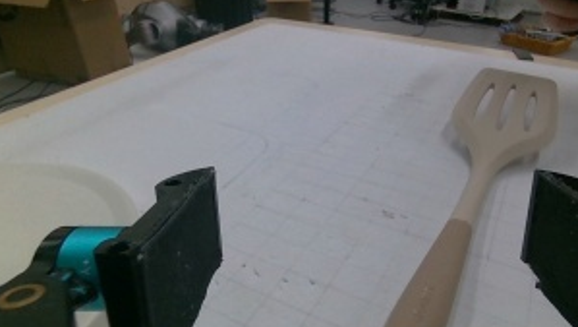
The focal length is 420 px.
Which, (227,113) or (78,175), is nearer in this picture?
(78,175)

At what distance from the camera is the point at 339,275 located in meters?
0.218

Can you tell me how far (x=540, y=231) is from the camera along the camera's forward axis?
0.089m

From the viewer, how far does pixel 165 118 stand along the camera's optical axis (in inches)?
15.37

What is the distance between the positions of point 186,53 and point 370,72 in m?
0.249

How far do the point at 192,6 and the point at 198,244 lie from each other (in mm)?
3473

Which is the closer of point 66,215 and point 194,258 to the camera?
point 194,258

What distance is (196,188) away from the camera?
0.298 feet

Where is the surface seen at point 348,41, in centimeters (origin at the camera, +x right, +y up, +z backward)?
(8.8, 17.7, -60.6)

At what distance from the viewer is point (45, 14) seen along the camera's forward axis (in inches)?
79.53

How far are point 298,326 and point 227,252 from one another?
64 mm

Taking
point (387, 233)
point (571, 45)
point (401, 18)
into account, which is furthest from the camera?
point (401, 18)

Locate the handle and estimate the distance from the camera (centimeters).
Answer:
(433,291), 18.6 centimeters

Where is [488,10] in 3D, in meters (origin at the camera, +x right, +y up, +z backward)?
(1.587, 1.218, -3.207)

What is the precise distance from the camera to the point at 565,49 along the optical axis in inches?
101.55

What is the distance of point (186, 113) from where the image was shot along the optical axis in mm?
400

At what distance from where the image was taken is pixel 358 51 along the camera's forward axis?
22.04 inches

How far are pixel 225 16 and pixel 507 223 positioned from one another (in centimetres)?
317.1
